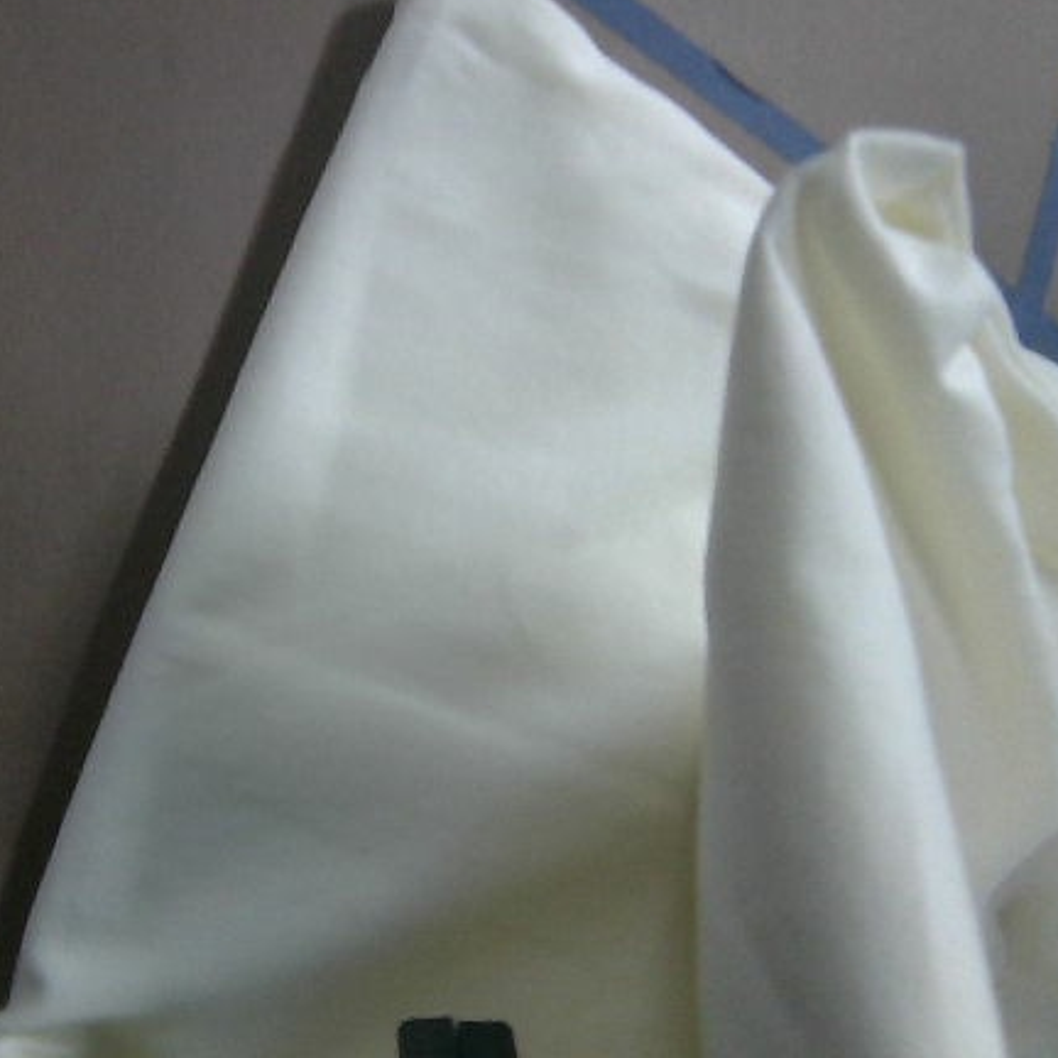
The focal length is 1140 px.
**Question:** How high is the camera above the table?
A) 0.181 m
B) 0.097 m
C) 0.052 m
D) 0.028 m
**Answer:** A

